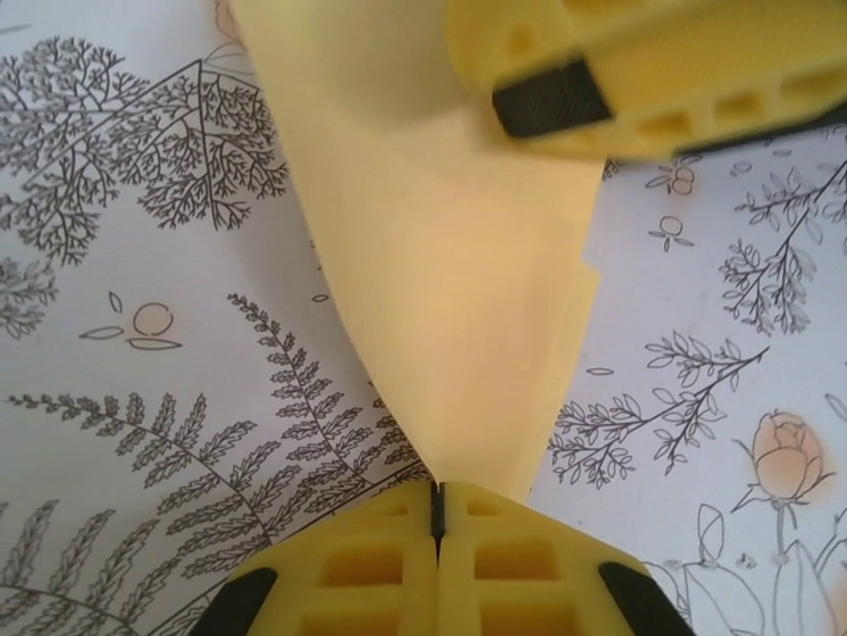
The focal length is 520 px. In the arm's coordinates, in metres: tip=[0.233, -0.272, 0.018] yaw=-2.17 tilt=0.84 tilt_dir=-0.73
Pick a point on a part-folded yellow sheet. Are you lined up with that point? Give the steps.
Part-folded yellow sheet: pixel (450, 305)
Where the gripper would land if lowered vertically: (434, 508)
Error right in the picture ≈ 0.004 m
Error up in the picture ≈ 0.040 m
Picture right, in the arm's axes = (cos(yaw), sin(yaw)) = (cos(-2.17), sin(-2.17)) = (-0.564, -0.826)
Picture up, in the arm's axes = (-sin(yaw), cos(yaw)) = (0.826, -0.564)
Move = error right × picture right + error up × picture up = 0.004 × (-0.564, -0.826) + 0.040 × (0.826, -0.564) = (0.031, -0.026) m
Target = tip + move = (0.233, -0.272) + (0.031, -0.026) = (0.264, -0.298) m
Length of the move = √(0.031² + (-0.026)²) = 0.040 m
Lined up (within 0.02 m)? 0.040 ≥ 0.02, so no
